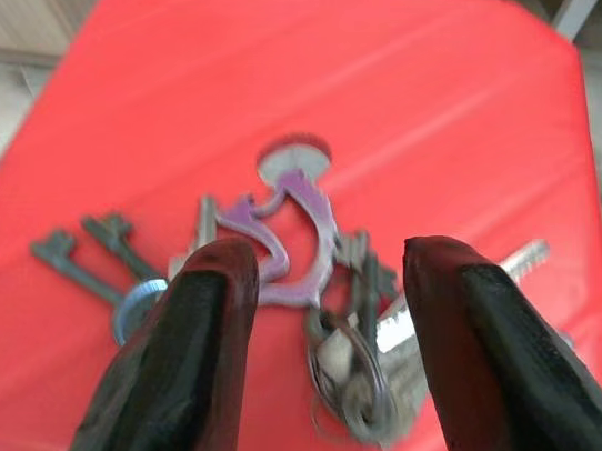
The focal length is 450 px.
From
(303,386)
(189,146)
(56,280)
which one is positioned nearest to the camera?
(303,386)

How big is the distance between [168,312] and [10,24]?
82.5cm

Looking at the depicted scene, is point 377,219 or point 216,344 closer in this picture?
point 216,344

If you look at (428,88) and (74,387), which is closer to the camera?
(74,387)

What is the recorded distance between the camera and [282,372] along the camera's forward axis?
0.138 meters

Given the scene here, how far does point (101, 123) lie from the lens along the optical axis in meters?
0.196

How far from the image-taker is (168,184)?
0.177 metres

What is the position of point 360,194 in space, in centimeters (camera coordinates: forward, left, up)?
(17.0, -2.2, 1.1)

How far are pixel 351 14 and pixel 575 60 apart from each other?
108 millimetres

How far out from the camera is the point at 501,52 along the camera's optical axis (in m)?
0.206

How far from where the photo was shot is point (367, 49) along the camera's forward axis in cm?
21.1

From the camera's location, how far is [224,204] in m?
0.173

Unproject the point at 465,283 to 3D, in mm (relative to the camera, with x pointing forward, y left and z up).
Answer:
(69, -26, -9)

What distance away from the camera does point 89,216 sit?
0.172 meters

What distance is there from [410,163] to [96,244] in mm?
123

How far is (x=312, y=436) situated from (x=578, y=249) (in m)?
0.112

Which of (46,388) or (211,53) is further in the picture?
(211,53)

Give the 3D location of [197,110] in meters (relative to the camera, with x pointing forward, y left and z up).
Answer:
(0.197, 0.045, 0.049)

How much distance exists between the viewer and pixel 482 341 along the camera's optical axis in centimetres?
6.1

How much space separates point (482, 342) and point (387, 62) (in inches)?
6.74

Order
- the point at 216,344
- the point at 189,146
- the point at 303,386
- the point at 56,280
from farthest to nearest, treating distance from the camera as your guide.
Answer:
the point at 189,146 → the point at 56,280 → the point at 303,386 → the point at 216,344

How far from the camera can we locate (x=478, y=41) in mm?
210

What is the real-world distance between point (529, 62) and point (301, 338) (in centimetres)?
16.2
